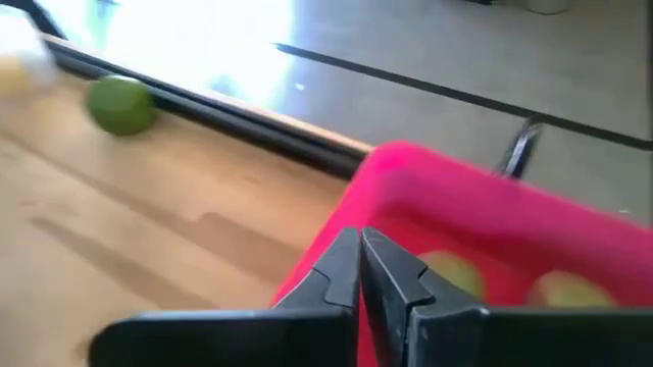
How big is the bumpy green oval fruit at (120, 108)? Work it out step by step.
True size: about 5.1 cm
Opposite edges: (113, 76), (126, 134)
Size in the image = sqrt((126 - 113)^2 + (134 - 76)^2) = 59 px
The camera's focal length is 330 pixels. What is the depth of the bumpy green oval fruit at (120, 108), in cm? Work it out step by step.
Depth = focal length * true size / size in the image = 330 * 5.1 / 59 = 28.5 cm
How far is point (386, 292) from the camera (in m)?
0.073
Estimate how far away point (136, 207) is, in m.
0.252
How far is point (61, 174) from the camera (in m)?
0.275
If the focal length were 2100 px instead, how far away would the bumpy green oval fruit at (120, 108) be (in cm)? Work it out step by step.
Depth = focal length * true size / size in the image = 2100 * 5.1 / 59 = 181.5 cm
